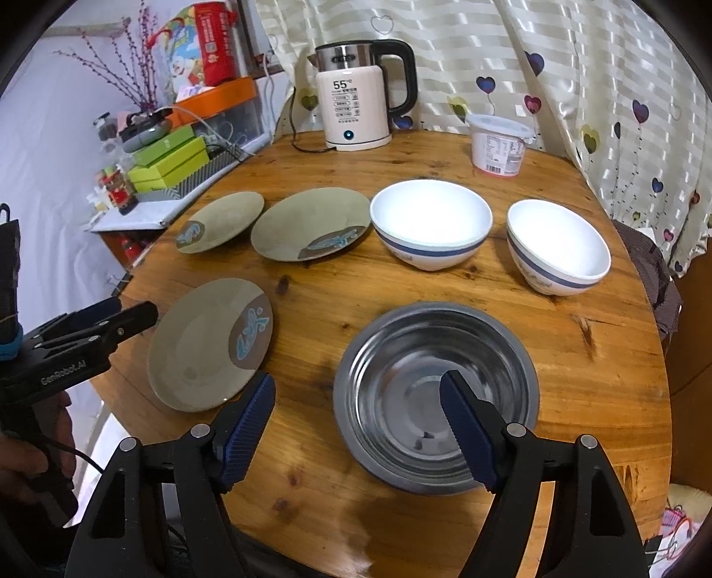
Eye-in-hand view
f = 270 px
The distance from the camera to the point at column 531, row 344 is 197 millimeters.
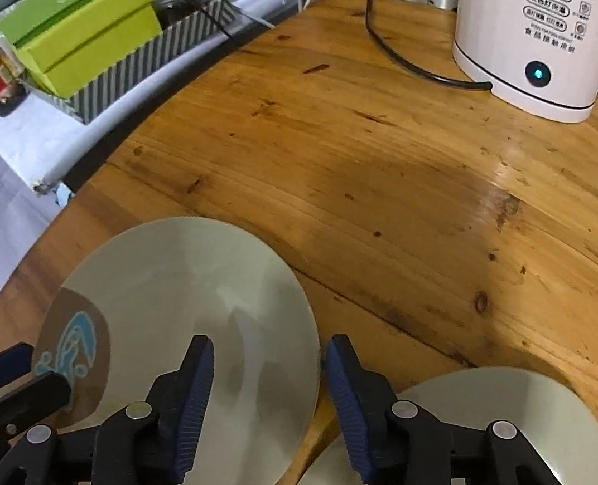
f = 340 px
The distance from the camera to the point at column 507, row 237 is 161 millimeters.
